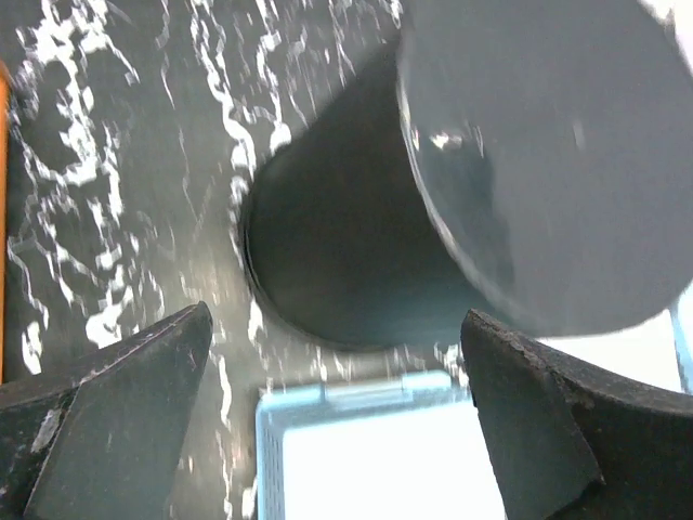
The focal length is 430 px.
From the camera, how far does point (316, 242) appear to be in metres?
0.253

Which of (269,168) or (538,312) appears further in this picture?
(269,168)

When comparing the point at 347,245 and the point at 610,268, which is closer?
the point at 610,268

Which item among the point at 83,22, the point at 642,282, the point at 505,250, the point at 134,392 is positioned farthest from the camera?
the point at 83,22

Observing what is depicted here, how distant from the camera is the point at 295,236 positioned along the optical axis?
0.915ft

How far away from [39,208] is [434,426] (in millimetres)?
373

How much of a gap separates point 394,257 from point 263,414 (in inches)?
10.05

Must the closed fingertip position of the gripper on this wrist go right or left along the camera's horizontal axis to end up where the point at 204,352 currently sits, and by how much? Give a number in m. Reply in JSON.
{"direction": "left", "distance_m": 0.044}

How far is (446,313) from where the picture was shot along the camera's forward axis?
0.642 feet

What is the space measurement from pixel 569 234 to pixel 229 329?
29.5 centimetres

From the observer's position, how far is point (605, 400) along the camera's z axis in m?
0.069

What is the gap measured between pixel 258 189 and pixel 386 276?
22.2 centimetres

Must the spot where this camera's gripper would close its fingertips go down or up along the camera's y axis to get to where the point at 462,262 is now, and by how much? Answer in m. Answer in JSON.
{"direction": "up", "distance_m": 0.019}

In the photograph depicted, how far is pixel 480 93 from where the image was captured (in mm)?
169

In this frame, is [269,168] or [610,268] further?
[269,168]

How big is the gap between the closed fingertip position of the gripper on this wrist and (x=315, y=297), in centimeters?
15.0

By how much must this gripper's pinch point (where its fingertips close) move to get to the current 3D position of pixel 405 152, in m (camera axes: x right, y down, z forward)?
(0.026, -0.059, 0.006)

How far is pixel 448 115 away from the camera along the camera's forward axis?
0.162 m

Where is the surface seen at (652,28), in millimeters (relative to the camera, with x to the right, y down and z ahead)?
(153, -114, 204)

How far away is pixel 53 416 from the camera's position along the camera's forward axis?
0.069 meters

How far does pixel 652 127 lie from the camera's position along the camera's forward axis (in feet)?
0.648

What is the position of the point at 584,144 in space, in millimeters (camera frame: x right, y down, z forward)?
(108, -52, 185)

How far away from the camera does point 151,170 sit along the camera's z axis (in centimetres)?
38.0

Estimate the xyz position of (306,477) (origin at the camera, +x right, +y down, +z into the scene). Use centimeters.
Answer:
(-2.3, 15.8, 31.1)

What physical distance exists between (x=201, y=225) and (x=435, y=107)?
0.282 metres

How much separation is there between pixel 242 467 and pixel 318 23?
454 mm

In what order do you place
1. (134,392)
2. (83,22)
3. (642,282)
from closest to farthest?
(134,392)
(642,282)
(83,22)
